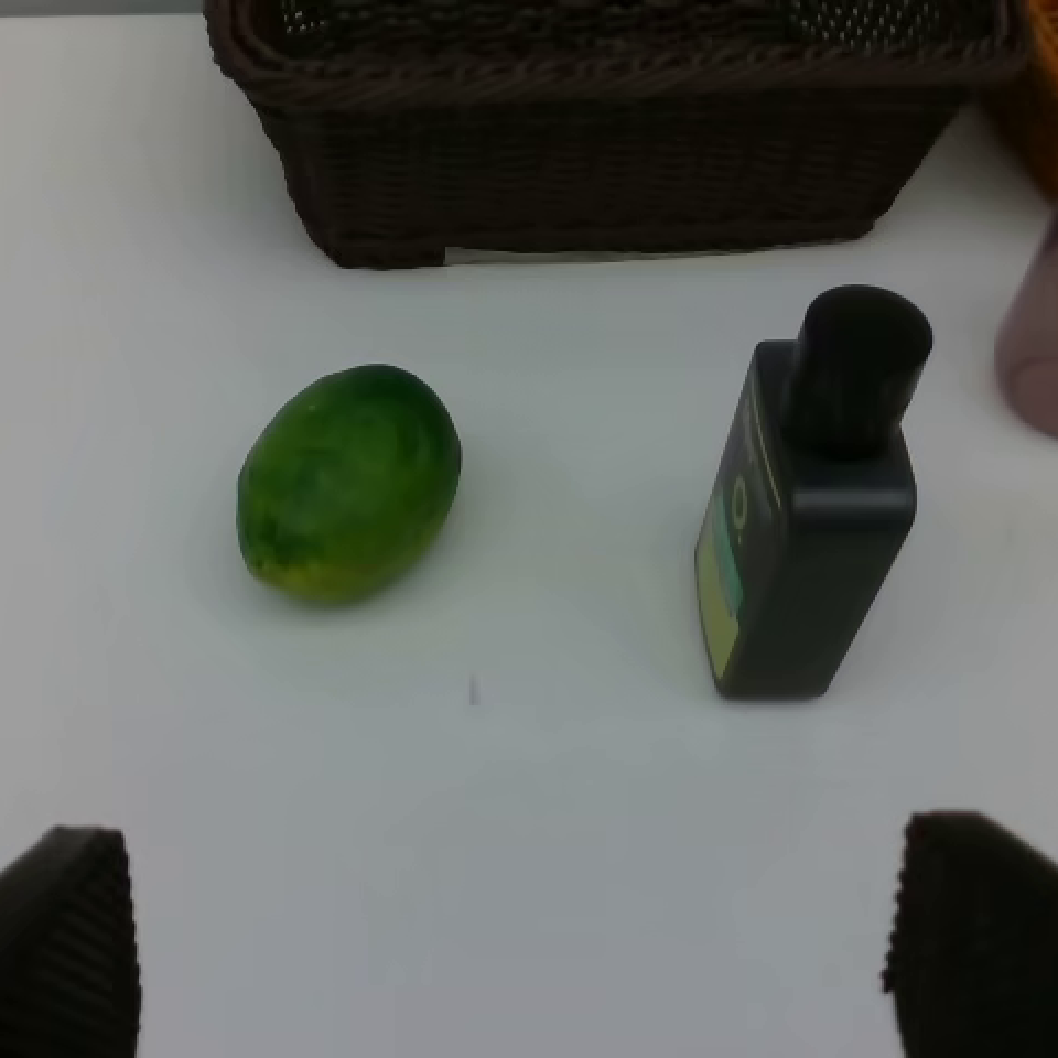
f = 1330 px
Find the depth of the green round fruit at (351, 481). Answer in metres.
Maybe 0.392 m.
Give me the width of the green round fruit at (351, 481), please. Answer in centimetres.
roughly 6.3 cm
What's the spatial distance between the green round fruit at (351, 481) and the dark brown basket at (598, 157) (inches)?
I get 6.8 in.
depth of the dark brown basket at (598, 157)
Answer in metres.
The camera is 0.484 m from the dark brown basket at (598, 157).
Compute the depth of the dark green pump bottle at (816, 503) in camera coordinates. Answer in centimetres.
It's roughly 34.3 cm from the lens.
